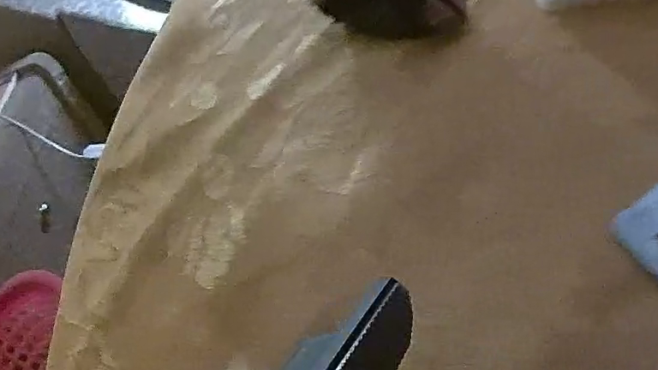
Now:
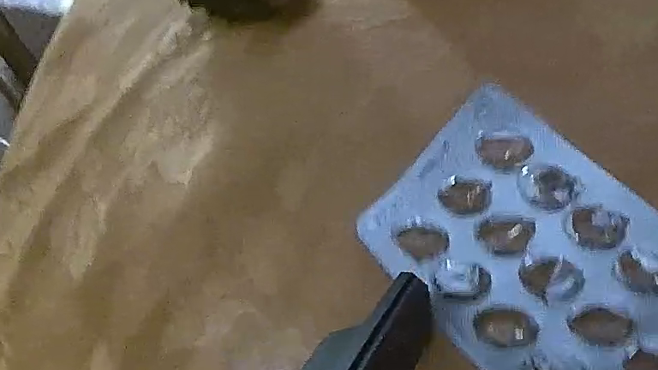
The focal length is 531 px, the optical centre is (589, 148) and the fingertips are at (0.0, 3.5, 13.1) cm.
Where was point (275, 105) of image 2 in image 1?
[442, 122]
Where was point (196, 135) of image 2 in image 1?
[354, 147]
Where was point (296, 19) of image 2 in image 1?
[448, 39]
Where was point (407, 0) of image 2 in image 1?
[564, 29]
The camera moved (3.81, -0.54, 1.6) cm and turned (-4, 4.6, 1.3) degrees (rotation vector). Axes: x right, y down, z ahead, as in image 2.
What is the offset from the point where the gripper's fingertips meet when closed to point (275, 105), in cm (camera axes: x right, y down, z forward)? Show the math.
Same point in image 1: (442, 122)
Lens distortion: too large to triangulate
Depth by eye ≈ 14.6 cm
Right of the camera ≈ -9.9 cm
Down from the camera ≈ -1.4 cm
Offset = (right, down, depth) - fingertips = (-9.9, -1.4, 14.6) - (0.0, 3.5, 13.1) = (-9.9, -4.9, 1.5) cm
If I closed now, would that point be between the fingertips? no
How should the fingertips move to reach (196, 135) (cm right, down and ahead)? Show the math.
Same point in image 1: (354, 147)
Lens distortion: too large to triangulate
Depth by eye ≈ 13.8 cm
Right of the camera ≈ -12.8 cm
Down from the camera ≈ -0.4 cm
Offset = (right, down, depth) - fingertips = (-12.8, -0.4, 13.8) - (0.0, 3.5, 13.1) = (-12.8, -3.9, 0.7) cm
If I closed now, would that point be between the fingertips? no
